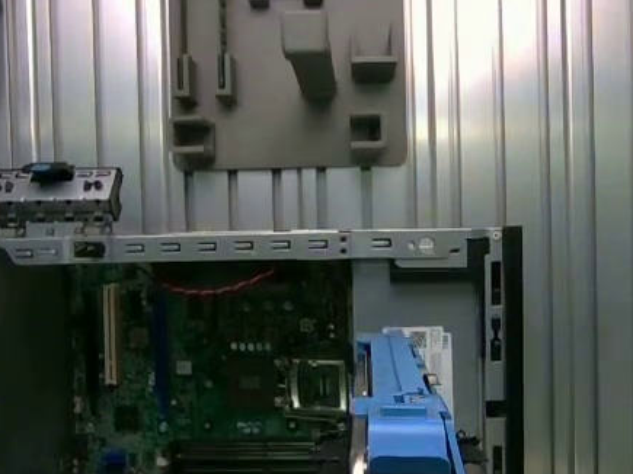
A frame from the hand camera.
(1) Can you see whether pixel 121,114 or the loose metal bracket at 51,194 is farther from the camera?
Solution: Pixel 121,114
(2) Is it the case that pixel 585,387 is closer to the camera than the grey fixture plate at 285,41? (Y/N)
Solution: N
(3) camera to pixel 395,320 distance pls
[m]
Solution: Around 0.352 m
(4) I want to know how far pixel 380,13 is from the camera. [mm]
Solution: Around 504 mm
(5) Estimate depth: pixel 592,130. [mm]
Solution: Around 497 mm
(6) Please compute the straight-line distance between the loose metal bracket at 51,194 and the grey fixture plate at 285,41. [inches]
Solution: Around 7.4 in
